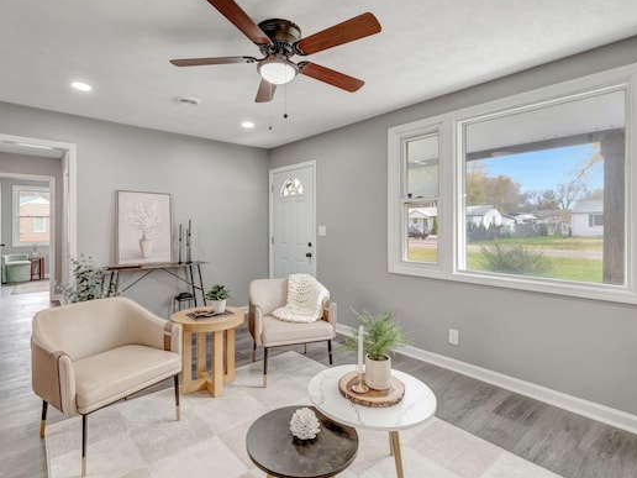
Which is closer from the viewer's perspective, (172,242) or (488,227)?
(488,227)

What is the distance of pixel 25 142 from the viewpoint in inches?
129

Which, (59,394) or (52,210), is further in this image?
(52,210)

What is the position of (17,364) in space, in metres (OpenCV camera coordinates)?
(-2.81, 1.17, 3.08)

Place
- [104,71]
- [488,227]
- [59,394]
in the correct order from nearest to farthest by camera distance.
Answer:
[59,394] < [104,71] < [488,227]

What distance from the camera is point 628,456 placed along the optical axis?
2.11 meters

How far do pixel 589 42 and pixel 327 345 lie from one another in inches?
123

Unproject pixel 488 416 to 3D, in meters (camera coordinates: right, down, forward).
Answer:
(1.14, 1.20, 2.46)

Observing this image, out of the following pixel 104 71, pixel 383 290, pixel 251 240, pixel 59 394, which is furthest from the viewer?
pixel 251 240

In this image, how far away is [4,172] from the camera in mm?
5109

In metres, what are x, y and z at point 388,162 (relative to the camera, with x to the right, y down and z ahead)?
(0.73, -0.82, 3.70)

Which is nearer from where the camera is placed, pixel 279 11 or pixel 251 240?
pixel 279 11

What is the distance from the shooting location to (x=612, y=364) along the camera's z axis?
7.97 feet

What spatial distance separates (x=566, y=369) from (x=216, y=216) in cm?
401

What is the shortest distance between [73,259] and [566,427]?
4456 mm

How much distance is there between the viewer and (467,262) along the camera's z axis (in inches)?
128

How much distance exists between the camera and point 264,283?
3.39 m

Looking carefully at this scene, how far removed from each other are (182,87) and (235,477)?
2882mm

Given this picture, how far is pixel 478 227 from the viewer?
3.20 m

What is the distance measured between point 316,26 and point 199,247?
328 cm

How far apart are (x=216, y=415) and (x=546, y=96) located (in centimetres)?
329

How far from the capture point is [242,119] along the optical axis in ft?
12.5

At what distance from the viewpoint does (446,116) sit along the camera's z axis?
3.22 metres
